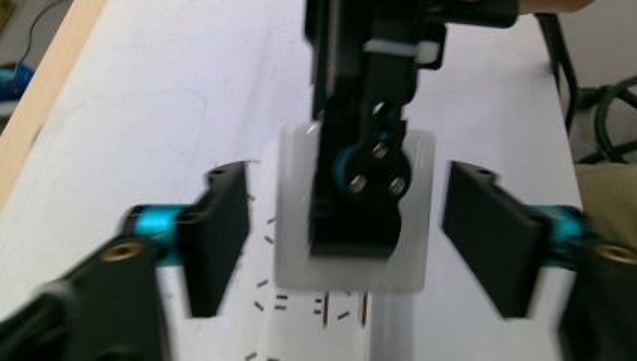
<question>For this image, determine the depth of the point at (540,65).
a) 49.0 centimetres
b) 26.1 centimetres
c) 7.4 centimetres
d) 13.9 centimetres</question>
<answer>b)</answer>
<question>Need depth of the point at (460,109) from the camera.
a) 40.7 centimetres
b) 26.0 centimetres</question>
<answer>b)</answer>
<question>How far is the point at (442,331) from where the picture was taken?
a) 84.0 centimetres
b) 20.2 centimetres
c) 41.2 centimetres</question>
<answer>b)</answer>
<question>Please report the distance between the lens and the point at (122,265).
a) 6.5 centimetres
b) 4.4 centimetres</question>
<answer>a)</answer>
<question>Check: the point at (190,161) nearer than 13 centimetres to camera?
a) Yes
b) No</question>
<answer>b)</answer>
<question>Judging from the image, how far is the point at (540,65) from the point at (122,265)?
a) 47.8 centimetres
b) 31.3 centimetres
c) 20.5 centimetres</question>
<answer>b)</answer>
